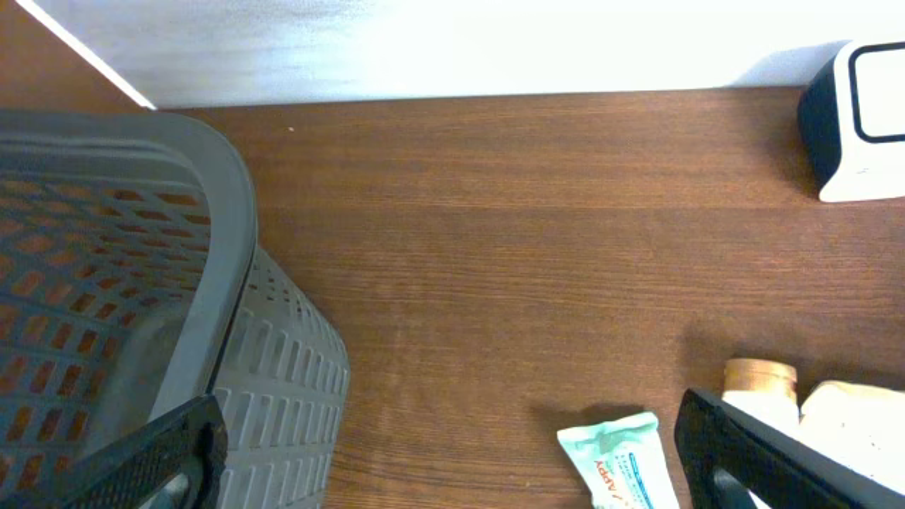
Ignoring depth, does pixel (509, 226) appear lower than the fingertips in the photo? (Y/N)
N
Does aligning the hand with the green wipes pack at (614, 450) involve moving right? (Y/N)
Y
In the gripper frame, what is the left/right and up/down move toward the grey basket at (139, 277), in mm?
Left: 294 millimeters and down: 133 millimeters
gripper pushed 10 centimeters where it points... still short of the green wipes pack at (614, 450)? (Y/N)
Y
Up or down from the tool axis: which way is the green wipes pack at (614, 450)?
Down
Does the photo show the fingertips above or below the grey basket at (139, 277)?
Below
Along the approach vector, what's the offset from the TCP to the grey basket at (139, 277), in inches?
11.8 inches
